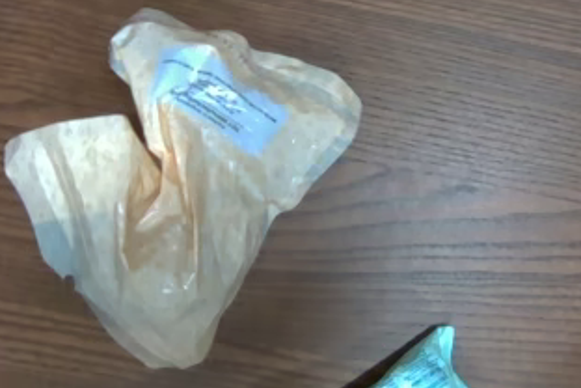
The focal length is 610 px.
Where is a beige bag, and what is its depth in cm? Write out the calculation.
Position in the image: (151, 217)
Edges: (79, 290), (246, 43)
Size in the image = √((246 − 79)² + (290 − 43)²) = 298 px
Real size ≈ 15.9 cm
Depth = focal length × real size ÷ size in the image = 610 × 15.9 ÷ 298 = 32.5 cm
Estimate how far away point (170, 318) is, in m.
0.328
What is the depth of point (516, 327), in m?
0.382
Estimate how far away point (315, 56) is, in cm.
36.4
